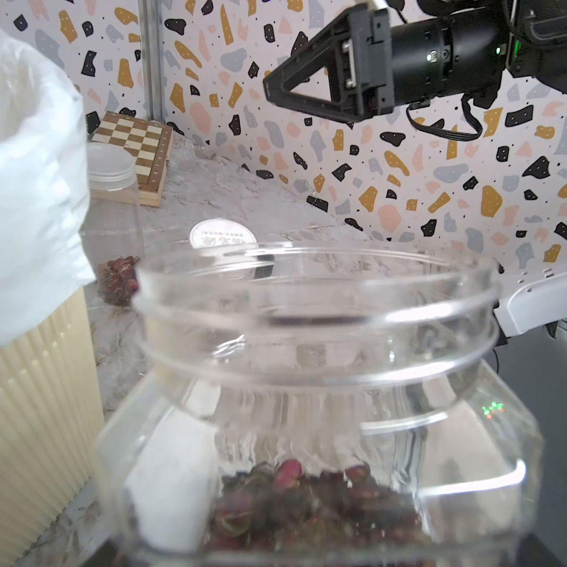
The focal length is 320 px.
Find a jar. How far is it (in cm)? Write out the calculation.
Pixel: (110, 231)
Opposite edges: (104, 143), (118, 305)
Size in pixels = √((118 - 104)² + (305 - 143)²) = 163 px
True size ≈ 17.4 cm
Distance from the camera = focal length × true size / size in pixels = 320 × 17.4 / 163 = 34.2 cm
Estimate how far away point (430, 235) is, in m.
0.710
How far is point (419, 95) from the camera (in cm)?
28.3
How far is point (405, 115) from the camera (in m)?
0.602
